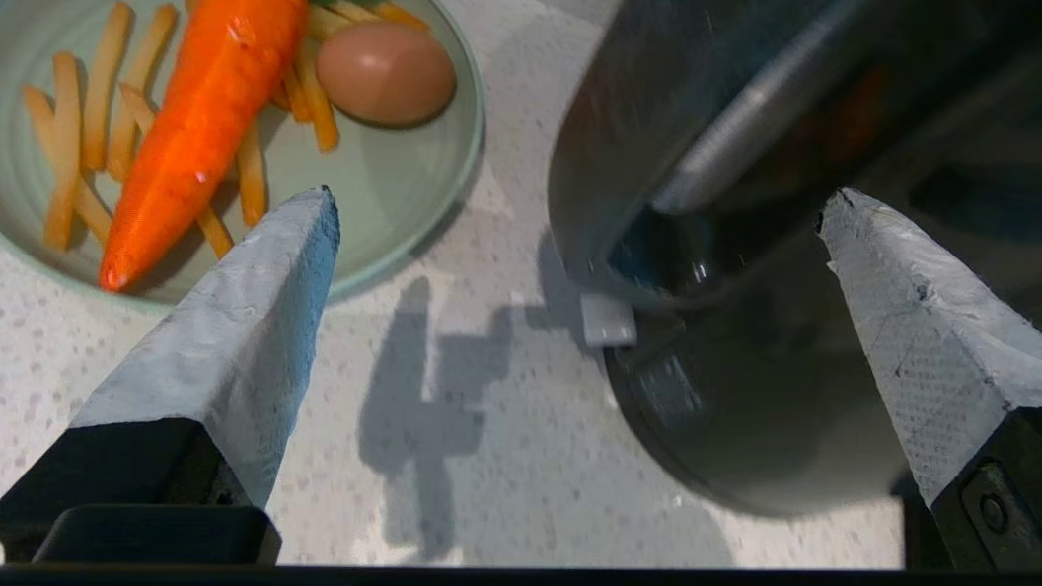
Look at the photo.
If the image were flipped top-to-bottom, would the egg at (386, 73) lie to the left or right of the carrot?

right

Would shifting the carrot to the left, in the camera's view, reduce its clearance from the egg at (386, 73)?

no

